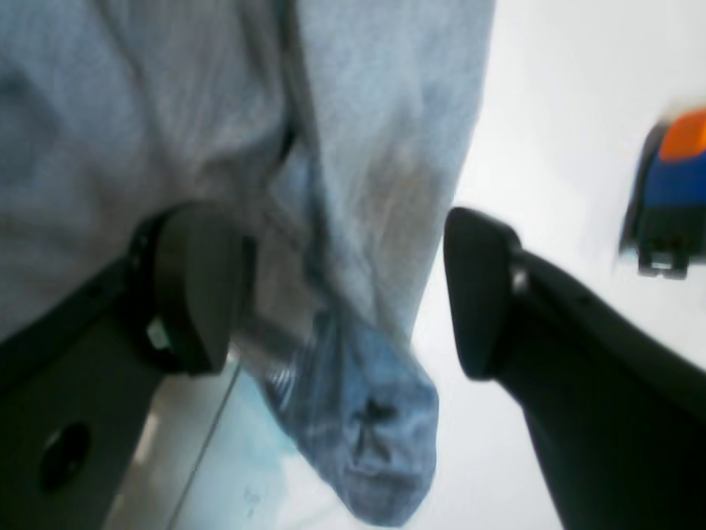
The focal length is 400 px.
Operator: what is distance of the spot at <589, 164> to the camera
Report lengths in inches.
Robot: 8.7
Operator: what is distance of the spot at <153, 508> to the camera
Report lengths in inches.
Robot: 7.7
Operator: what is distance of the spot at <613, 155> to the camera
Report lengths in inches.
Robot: 8.8
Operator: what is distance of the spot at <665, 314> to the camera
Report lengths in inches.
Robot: 10.0
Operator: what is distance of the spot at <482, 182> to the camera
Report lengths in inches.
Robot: 8.1
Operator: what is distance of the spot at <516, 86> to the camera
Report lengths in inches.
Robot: 7.9
